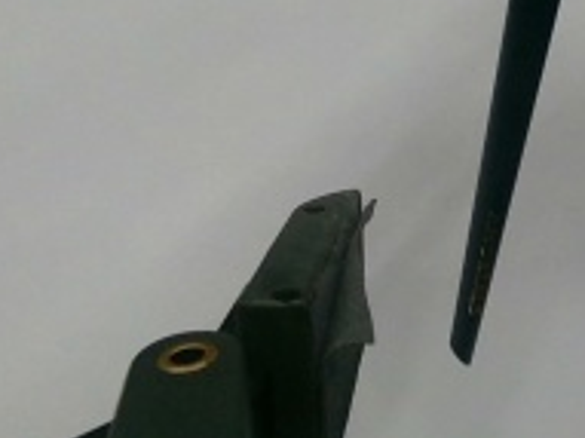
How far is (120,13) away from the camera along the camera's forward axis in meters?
0.34

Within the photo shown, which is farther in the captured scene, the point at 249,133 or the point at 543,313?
the point at 249,133

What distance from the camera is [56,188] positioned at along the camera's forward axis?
0.26 m

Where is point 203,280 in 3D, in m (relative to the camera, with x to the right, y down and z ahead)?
(-0.027, 0.020, 0.226)

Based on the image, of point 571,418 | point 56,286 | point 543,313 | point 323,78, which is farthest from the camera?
point 323,78

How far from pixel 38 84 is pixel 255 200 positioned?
11.8 cm

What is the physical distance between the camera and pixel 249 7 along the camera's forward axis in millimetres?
338

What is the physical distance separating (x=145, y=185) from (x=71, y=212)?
26mm

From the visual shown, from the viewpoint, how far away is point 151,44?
32.0 cm

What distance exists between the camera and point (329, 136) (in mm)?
270

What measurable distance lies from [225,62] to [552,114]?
0.15 m

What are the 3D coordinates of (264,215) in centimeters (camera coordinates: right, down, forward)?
(-0.9, -0.1, 24.3)

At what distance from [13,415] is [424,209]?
0.460 feet

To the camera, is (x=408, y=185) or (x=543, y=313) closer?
(x=543, y=313)

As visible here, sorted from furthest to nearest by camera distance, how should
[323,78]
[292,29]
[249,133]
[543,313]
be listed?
[292,29] > [323,78] > [249,133] > [543,313]

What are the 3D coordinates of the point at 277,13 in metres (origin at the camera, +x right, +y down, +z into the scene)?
(-0.006, -0.101, 0.333)

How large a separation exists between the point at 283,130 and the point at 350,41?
7.0cm

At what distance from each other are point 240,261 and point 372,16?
0.16 m

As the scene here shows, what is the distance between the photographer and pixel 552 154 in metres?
0.25

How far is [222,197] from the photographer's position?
0.821 feet

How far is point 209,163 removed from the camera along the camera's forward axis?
0.864 ft

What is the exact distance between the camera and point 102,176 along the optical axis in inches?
10.36

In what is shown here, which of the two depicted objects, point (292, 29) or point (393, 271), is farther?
point (292, 29)
